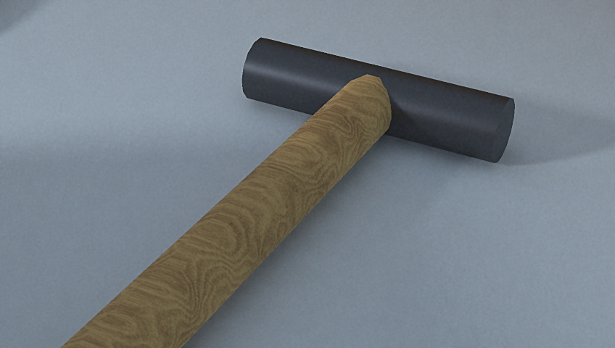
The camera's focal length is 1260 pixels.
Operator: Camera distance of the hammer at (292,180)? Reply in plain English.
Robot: About 43.4 centimetres from the camera.
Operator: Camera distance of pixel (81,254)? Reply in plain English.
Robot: About 42.9 centimetres from the camera.
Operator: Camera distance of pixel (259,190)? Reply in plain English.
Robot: About 42.3 centimetres from the camera.
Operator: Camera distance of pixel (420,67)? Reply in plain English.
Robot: About 57.6 centimetres from the camera.
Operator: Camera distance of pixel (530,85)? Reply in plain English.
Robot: About 56.5 centimetres from the camera.
